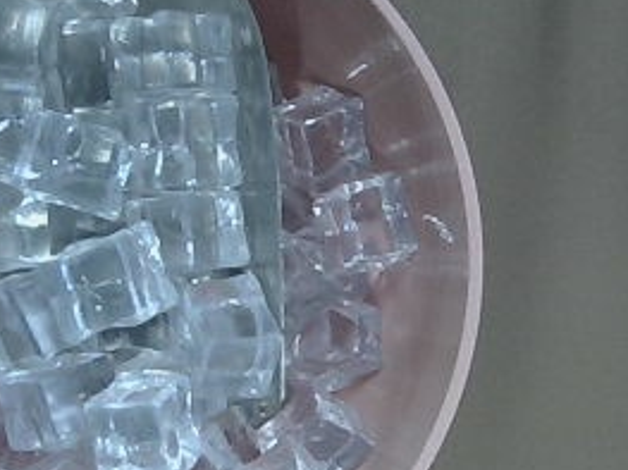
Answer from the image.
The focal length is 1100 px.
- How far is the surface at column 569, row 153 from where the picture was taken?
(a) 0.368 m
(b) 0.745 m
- (a) 0.368 m
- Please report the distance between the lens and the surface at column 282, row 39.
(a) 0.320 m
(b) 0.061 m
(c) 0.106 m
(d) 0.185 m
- (a) 0.320 m
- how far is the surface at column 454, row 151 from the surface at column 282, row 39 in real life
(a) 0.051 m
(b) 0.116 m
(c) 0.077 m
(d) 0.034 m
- (c) 0.077 m
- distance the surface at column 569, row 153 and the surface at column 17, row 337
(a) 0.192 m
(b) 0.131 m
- (a) 0.192 m
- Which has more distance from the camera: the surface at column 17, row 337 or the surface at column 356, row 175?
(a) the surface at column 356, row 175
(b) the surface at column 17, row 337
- (a) the surface at column 356, row 175
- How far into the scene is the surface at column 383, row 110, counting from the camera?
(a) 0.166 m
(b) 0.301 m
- (b) 0.301 m
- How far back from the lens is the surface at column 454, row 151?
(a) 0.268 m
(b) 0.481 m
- (a) 0.268 m
